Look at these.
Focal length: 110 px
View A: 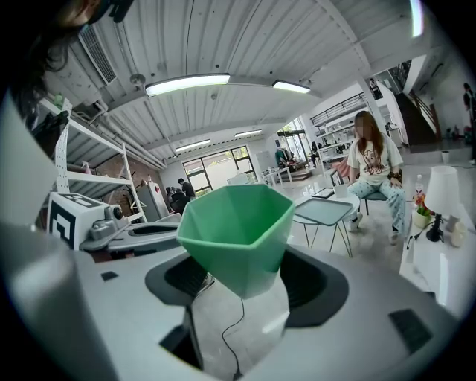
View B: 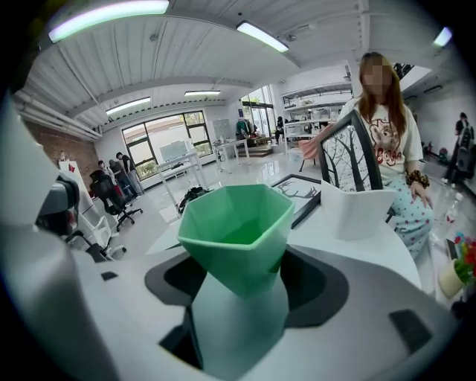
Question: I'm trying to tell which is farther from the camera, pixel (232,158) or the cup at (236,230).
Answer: Pixel (232,158) is further away.

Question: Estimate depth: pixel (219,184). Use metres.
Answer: 2.44 m.

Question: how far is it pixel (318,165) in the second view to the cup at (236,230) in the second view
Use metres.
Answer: I get 2.79 m.

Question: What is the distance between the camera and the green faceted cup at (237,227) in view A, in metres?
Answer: It's 0.11 m away.

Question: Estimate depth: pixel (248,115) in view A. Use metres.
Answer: 3.37 m or so.

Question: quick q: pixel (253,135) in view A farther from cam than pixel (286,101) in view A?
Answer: Yep

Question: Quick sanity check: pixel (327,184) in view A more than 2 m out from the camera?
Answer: Yep

